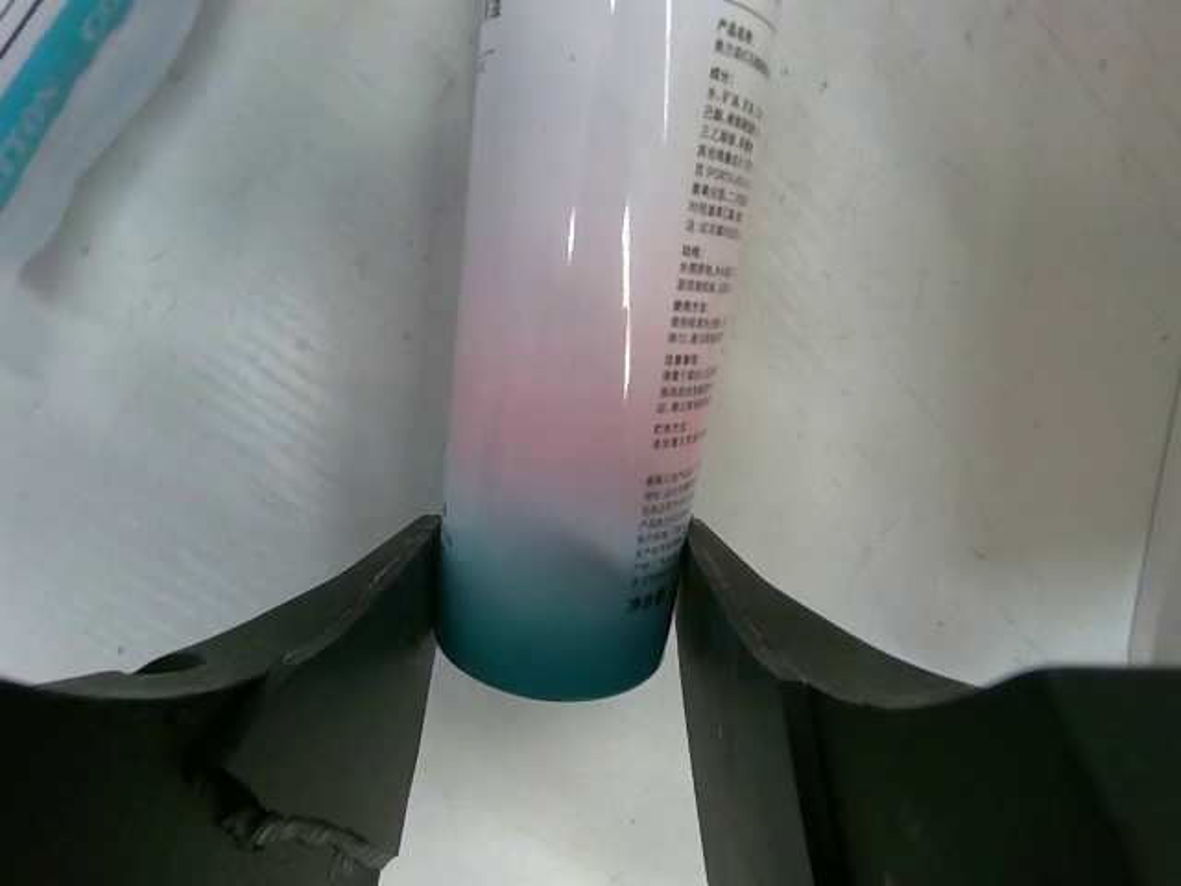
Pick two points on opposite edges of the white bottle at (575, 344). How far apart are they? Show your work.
Real size ≈ 4.3 cm
Opposite edges: (457, 335), (718, 357)
Size in the image = sqrt((718 - 457)^2 + (357 - 335)^2) = 262 px
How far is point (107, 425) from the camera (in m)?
0.137
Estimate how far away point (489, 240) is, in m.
0.108
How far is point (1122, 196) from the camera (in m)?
0.160
